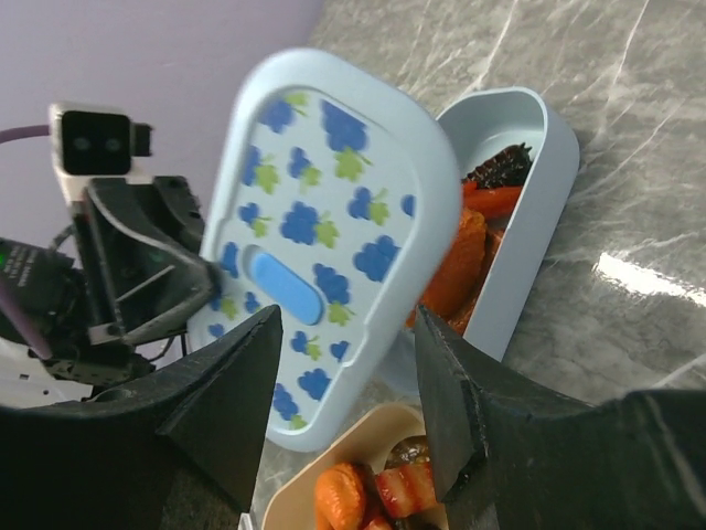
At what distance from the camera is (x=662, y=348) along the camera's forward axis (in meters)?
0.19

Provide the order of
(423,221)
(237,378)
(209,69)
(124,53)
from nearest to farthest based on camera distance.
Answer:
(237,378)
(423,221)
(124,53)
(209,69)

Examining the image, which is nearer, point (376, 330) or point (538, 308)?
point (376, 330)

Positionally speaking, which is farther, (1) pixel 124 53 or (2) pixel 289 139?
(1) pixel 124 53

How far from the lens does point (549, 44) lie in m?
0.29

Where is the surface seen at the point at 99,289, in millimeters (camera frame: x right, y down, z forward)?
(-154, 16, 254)

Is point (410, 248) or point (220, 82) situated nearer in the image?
point (410, 248)

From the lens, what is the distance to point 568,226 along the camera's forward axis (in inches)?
9.59

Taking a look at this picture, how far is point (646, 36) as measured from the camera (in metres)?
0.24

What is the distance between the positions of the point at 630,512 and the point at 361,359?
0.14 metres

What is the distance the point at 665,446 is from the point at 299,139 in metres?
0.15

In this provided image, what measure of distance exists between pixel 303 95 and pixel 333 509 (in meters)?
0.23

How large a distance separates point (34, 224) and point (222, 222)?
2.204 ft

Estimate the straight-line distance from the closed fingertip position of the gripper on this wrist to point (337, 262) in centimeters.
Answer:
2.6

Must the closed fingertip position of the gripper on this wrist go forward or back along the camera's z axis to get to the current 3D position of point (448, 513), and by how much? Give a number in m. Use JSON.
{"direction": "back", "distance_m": 0.060}

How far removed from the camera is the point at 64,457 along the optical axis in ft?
0.15

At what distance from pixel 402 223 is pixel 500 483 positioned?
0.10 m

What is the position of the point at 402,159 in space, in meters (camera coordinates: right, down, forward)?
(0.013, -0.033, 0.140)

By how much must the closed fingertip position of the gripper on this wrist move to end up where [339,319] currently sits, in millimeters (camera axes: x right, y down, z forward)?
(-3, 4, 24)

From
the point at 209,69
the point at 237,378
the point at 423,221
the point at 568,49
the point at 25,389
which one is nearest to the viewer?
the point at 237,378

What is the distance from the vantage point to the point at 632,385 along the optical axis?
19.5cm

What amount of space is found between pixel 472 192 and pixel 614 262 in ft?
0.28

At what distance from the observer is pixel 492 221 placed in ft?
0.85

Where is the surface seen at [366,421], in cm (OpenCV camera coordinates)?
(0.3, 9.7, 26.6)

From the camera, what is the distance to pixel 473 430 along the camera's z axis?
0.226ft

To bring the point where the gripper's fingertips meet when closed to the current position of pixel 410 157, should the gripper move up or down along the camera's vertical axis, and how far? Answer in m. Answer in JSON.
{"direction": "up", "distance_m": 0.052}

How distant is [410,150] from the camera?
138 mm
